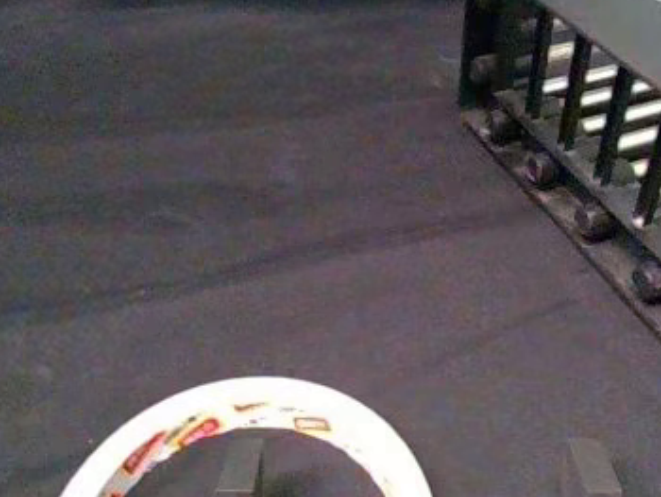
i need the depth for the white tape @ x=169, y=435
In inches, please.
The depth is 7.8 in.
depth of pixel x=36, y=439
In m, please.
Depth: 0.219 m.
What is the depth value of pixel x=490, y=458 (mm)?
Maybe 199 mm.
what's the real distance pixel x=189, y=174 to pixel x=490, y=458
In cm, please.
Roughly 17.2 cm in a straight line.
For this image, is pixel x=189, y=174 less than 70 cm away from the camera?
yep
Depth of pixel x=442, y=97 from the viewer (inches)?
It's roughly 13.3 in from the lens.
